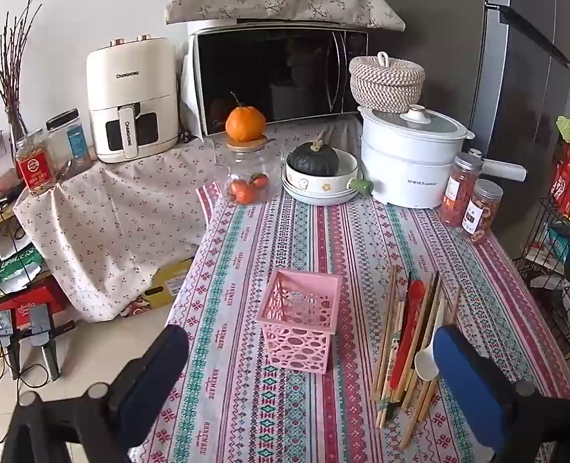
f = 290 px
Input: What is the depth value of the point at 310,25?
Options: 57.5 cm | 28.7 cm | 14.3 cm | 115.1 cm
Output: 57.5 cm
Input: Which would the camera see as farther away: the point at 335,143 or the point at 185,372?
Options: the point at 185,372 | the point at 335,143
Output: the point at 335,143
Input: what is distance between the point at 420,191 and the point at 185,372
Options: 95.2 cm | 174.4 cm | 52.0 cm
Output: 52.0 cm
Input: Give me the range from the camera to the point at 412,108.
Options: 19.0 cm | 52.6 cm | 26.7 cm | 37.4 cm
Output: 52.6 cm
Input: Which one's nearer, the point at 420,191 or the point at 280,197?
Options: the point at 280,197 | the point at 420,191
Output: the point at 420,191
